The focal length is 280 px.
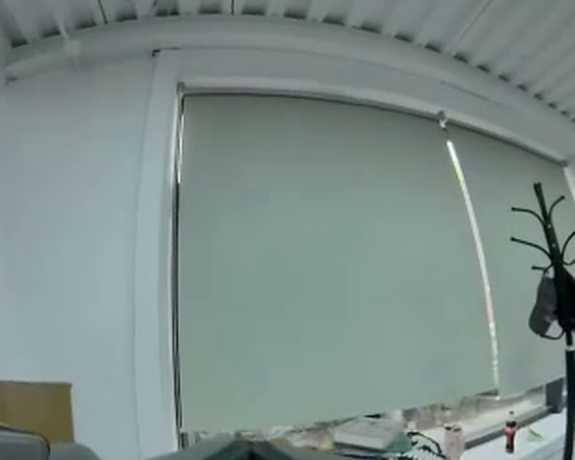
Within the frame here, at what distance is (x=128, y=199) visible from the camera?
1.068m

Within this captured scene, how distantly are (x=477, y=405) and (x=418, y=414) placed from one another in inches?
17.52

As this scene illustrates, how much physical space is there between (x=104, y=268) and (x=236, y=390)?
2.415ft

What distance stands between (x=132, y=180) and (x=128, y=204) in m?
0.116

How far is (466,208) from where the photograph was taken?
5.510 ft

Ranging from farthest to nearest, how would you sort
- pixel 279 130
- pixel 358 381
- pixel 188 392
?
1. pixel 279 130
2. pixel 358 381
3. pixel 188 392

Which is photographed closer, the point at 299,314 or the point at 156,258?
the point at 156,258

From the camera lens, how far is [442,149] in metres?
1.839

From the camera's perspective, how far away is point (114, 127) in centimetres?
120.1

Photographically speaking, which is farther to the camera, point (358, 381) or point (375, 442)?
point (358, 381)

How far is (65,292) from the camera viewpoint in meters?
0.861

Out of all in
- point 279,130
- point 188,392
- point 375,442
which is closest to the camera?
point 375,442

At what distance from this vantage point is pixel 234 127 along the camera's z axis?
5.070ft

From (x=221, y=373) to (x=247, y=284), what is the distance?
1.333 ft

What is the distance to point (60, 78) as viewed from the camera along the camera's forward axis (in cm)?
128.6

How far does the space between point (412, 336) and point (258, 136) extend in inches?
51.33

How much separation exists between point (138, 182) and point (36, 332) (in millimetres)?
737

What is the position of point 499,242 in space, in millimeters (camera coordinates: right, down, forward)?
(1381, 9, 1653)

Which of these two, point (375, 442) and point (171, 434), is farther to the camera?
point (171, 434)

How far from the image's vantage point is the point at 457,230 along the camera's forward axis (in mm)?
1589

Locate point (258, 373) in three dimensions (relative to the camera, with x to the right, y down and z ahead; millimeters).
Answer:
(-114, 599, 1063)

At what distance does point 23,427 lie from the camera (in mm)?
586

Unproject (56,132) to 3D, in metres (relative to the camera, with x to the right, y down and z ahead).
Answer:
(-1.094, -0.547, 1.138)
